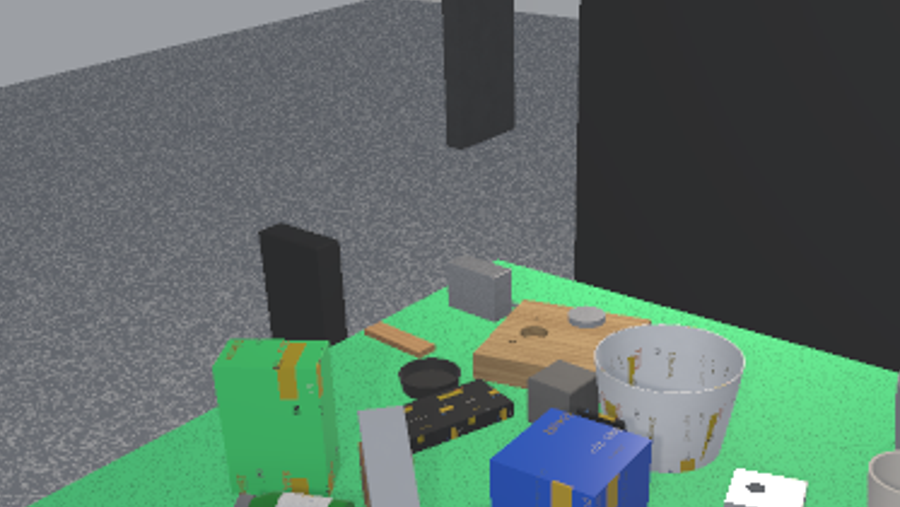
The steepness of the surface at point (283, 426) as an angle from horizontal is 90 degrees.
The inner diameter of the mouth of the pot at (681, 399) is 140 millimetres.
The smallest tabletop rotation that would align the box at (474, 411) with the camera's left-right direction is 33 degrees.
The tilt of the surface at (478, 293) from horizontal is 90 degrees.
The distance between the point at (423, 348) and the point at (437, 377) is 67 millimetres.
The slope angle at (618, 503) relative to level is 90 degrees.
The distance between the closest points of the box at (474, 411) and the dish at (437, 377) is 10 millimetres.
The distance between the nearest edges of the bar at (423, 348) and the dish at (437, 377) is 35 millimetres.
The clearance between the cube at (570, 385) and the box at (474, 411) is 18 millimetres.
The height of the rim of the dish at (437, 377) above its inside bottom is 14 millimetres.
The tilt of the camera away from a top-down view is 67 degrees.
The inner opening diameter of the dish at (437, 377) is 66 millimetres.
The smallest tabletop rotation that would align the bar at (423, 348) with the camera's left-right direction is 44 degrees.
